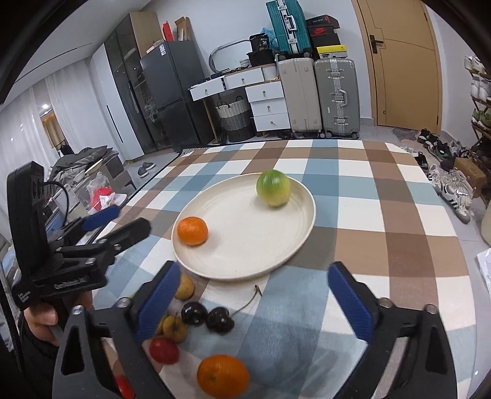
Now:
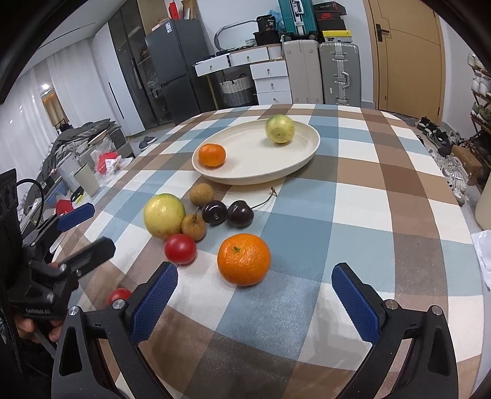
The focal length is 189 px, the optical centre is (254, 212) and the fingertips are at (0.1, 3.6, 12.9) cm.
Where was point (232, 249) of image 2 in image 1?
[208, 378]
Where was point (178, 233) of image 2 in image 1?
[159, 336]
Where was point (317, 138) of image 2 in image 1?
[313, 208]
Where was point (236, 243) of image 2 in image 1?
[213, 369]
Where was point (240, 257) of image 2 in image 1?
[217, 385]
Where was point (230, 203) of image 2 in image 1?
[210, 306]
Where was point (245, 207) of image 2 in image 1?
[225, 317]
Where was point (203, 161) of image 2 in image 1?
[183, 240]
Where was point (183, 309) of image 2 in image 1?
out of view
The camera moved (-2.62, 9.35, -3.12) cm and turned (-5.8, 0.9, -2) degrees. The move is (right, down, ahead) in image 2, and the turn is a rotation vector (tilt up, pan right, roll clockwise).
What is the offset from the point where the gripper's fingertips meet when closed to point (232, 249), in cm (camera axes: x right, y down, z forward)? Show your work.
Match in image 1: (208, 378)
Lens distortion: too large to triangulate
Depth by eye: about 15.3 cm
Right of the camera = (x - centre x) * depth / focal length = (232 - 254) * 15.3 / 189 = -1.8 cm
Down from the camera = (y - centre y) * depth / focal length = (249 - 212) * 15.3 / 189 = 3.0 cm
From the fingertips = (right, down, depth) - fingertips = (-1.8, 3.0, 15.3) - (0.1, 3.6, 12.9) = (-1.9, -0.6, 2.4) cm
Between the fingers? no
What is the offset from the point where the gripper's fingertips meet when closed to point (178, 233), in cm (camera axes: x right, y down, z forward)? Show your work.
Match in image 1: (159, 336)
Lens distortion: too large to triangulate
Depth by eye: about 20.9 cm
Right of the camera: about -9.0 cm
Down from the camera: about 2.5 cm
From the fingertips = (right, down, depth) - fingertips = (-9.0, 2.5, 20.9) - (0.1, 3.6, 12.9) = (-9.1, -1.1, 8.0) cm
Between the fingers? no
